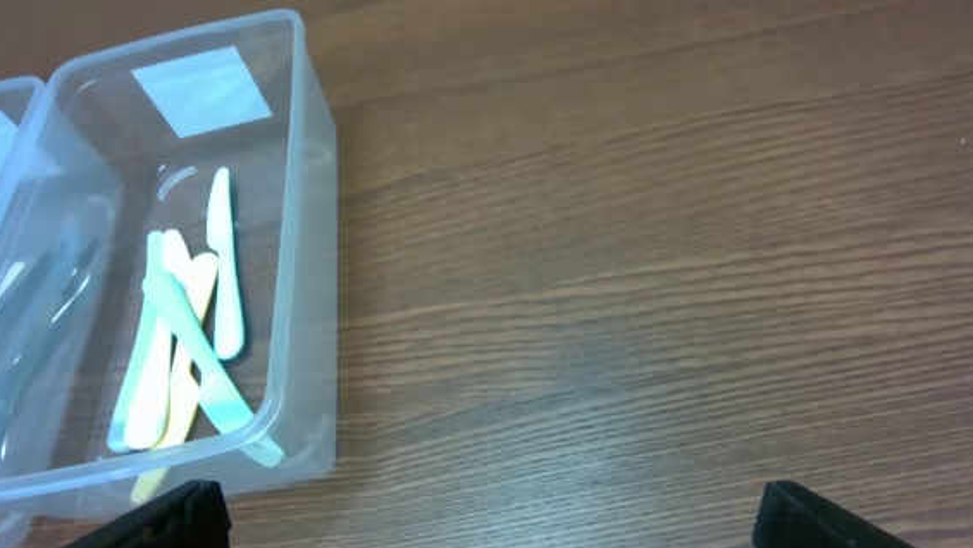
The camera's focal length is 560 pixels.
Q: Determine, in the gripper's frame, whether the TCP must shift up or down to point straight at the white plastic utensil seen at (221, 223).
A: Down
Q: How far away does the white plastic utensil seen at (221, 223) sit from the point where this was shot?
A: 424 mm
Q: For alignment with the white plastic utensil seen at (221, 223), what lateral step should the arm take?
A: Left 201 mm
